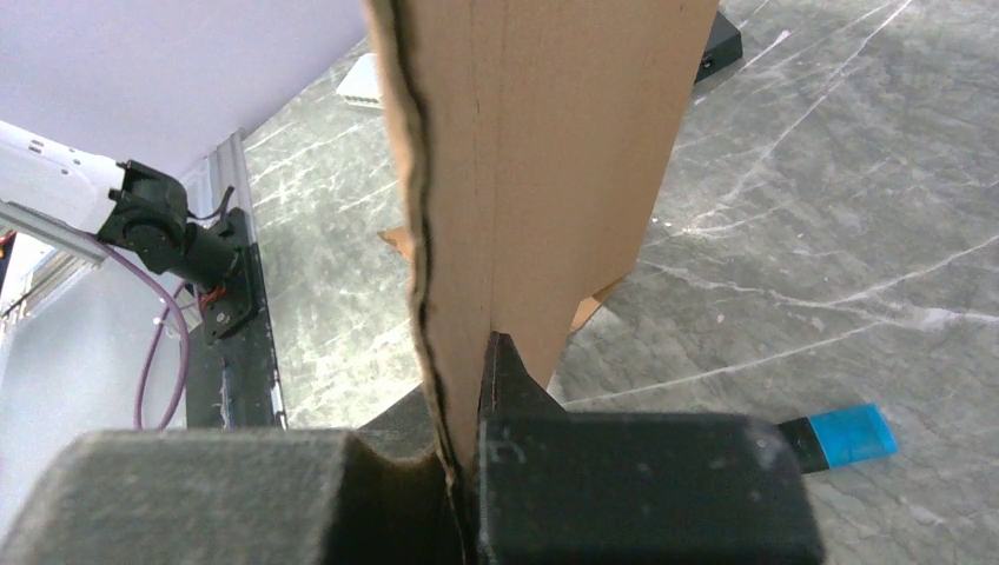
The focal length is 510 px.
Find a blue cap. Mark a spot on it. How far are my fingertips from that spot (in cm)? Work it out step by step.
Where the fingertips would meet: at (488, 344), depth ~ 14.9 cm
Blue cap: at (851, 430), depth ~ 25.7 cm
Forward = object depth - fingertip depth = 25.7 - 14.9 = 10.8 cm
Right of the fingertips ~ 18.0 cm
Down from the fingertips ~ 5.8 cm
Distance = sqrt(forward**2 + right**2 + down**2) = sqrt(10.8**2 + 18.0**2 + 5.8**2) = 21.8 cm
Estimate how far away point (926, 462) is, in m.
0.251
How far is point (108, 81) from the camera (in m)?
0.681
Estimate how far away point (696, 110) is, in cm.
41.5
